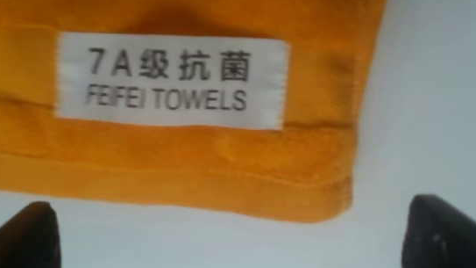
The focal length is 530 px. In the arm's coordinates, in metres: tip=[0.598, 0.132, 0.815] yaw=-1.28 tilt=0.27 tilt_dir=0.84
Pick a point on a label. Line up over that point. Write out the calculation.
Label: pixel (171, 80)
Going straight down, the gripper lands at: (243, 151)
Gap right in the image ≈ -0.024 m
Gap up in the image ≈ 0.025 m
Image right, in the arm's axes = (cos(yaw), sin(yaw)) = (cos(-1.28), sin(-1.28)) = (0.287, -0.958)
Image up, in the arm's axes = (-sin(yaw), cos(yaw)) = (0.958, 0.287)
Move = gap right * image right + gap up * image up = -0.024 * (0.287, -0.958) + 0.025 * (0.958, 0.287) = (0.017, 0.030) m
Target = tip + move = (0.598, 0.132) + (0.017, 0.030) = (0.615, 0.162) m
Distance to move = sqrt(0.017^2 + 0.030^2) = 0.034 m
Already lined up (within 0.02 m)? 0.034 >= 0.02, so no
